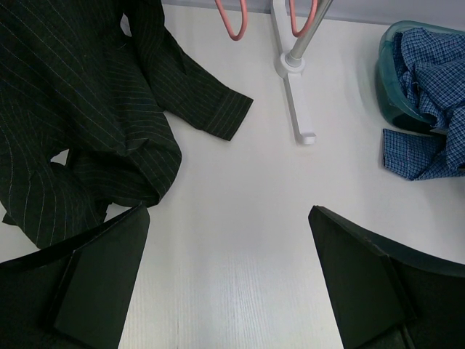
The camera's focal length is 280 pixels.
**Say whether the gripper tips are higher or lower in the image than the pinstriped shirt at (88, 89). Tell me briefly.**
The gripper tips are lower in the image.

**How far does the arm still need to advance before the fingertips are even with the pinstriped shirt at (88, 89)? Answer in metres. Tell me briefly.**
0.159m along the approach axis.

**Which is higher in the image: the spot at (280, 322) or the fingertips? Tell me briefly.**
In the image, the fingertips appear higher than the spot at (280, 322).

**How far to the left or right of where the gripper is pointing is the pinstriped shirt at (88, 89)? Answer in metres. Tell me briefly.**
Roughly 0.140m to the left for the pinstriped shirt at (88, 89).

